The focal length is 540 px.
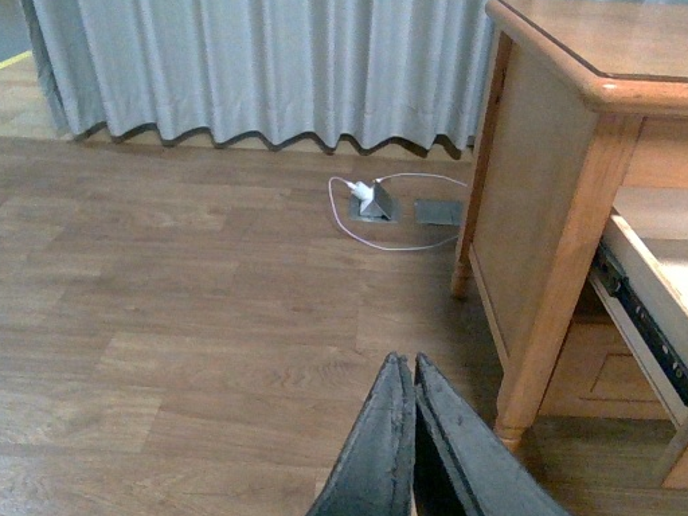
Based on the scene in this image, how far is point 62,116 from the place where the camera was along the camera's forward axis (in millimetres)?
1540

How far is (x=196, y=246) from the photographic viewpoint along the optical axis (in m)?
1.133

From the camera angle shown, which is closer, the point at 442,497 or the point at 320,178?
the point at 442,497

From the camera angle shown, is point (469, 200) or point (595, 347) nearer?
point (595, 347)

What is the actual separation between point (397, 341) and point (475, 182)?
0.296m

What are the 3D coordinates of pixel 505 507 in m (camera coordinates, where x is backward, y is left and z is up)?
(-0.064, -0.020, -0.030)

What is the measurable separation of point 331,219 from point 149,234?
1.319ft

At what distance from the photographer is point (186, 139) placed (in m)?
1.565

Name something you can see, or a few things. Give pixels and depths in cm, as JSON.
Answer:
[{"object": "nightstand", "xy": [550, 183], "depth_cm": 52.8}]

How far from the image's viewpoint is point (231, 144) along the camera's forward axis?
5.145 feet

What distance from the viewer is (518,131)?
2.136 feet

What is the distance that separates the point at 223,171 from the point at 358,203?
38.8 cm

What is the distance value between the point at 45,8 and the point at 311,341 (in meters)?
1.120

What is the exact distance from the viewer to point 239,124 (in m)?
1.523

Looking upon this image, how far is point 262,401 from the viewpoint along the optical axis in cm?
80.1

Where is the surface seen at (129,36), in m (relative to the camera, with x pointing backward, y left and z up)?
(-1.400, 0.557, 0.574)

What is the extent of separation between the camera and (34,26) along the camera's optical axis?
140.1 cm

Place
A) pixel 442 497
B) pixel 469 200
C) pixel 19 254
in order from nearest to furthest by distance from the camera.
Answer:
pixel 442 497
pixel 469 200
pixel 19 254
